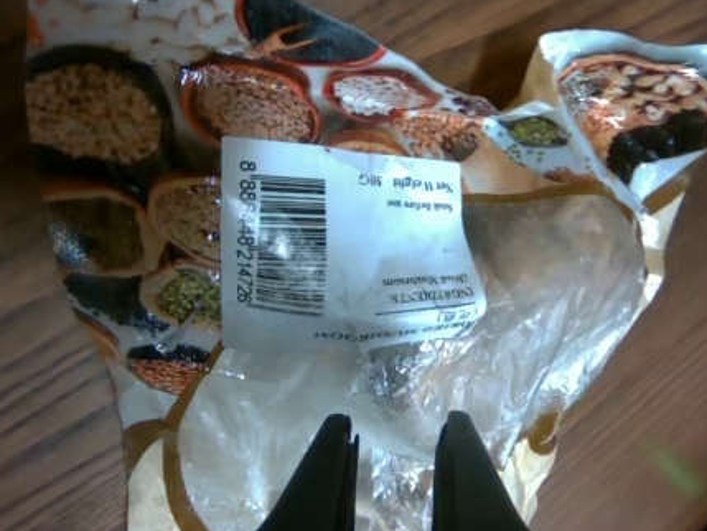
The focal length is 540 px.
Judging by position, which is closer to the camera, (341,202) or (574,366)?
(341,202)

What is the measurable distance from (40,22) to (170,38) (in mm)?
17

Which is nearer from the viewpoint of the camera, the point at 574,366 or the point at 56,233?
the point at 56,233

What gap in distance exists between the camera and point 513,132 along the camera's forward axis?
0.360 ft

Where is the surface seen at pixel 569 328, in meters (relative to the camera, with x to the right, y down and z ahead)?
(0.049, 0.014, 0.119)

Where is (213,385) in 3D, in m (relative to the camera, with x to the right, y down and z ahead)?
(-0.027, 0.023, 0.104)

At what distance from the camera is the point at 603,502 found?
0.26 metres

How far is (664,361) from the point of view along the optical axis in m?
0.23

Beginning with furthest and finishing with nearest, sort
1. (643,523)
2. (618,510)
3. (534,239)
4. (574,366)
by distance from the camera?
1. (643,523)
2. (618,510)
3. (574,366)
4. (534,239)

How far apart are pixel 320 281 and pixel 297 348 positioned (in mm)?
15

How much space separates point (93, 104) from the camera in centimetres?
7.7

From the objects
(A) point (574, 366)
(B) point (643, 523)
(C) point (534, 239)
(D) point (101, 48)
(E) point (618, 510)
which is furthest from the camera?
(B) point (643, 523)

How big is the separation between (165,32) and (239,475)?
9.2cm

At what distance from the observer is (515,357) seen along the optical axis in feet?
0.38

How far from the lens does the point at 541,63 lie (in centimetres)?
11.4

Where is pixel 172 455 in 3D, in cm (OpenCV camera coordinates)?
(-4.1, 4.3, 12.4)

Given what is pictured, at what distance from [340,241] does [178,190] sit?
0.03m

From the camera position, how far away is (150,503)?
0.14 meters

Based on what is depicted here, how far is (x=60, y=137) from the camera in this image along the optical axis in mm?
77

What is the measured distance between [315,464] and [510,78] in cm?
10.4

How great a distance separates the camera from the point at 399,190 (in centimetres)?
9.7

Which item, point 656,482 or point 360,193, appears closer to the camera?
point 360,193

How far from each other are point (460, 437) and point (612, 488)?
0.23 metres
